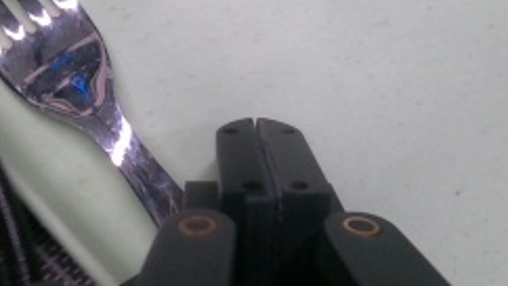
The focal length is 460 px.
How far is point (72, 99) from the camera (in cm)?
10.5
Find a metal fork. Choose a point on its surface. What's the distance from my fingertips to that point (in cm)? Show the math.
Where the fingertips would meet: at (242, 182), depth ~ 10.8 cm
Metal fork: at (51, 62), depth ~ 10.4 cm
Ahead = object depth - fingertip depth = 10.4 - 10.8 = -0.4 cm
Right of the fingertips ~ -4.4 cm
Down from the fingertips ~ -2.8 cm
Straight-line distance = sqrt(ahead**2 + right**2 + down**2) = sqrt((-0.4)**2 + (-4.4)**2 + (-2.8)**2) = 5.2 cm
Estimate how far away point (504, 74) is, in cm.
12.1
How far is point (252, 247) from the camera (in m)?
0.08
